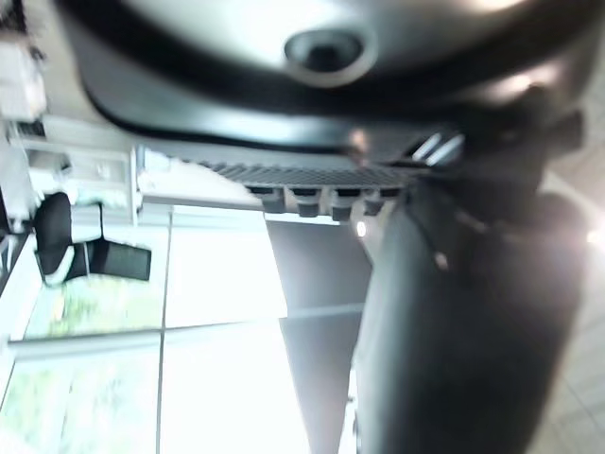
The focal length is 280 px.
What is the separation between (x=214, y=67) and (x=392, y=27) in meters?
0.03

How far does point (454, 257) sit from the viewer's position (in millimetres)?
54

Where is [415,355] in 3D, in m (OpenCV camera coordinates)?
(0.022, 0.024, 0.061)

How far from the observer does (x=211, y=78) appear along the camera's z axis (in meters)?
0.04

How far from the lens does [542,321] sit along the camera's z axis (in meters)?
0.05

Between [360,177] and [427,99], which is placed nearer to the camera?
[427,99]

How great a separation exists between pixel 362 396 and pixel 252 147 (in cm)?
6.7

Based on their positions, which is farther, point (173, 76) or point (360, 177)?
point (360, 177)

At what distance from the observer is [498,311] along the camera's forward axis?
52mm

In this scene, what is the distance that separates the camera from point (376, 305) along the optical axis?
0.07 m

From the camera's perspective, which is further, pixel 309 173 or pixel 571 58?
pixel 309 173

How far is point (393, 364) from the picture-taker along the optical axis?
65mm

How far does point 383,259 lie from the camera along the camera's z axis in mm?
69

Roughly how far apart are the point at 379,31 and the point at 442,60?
0.037 ft

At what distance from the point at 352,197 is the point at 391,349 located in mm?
49

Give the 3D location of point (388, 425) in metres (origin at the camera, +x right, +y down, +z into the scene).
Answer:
(0.018, 0.043, 0.066)

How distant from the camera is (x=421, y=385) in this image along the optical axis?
0.06 meters

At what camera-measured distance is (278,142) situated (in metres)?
0.05

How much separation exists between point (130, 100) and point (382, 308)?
0.213 feet

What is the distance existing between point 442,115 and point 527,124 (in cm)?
1.4

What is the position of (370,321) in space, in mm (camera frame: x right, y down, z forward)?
(15, 21, 74)
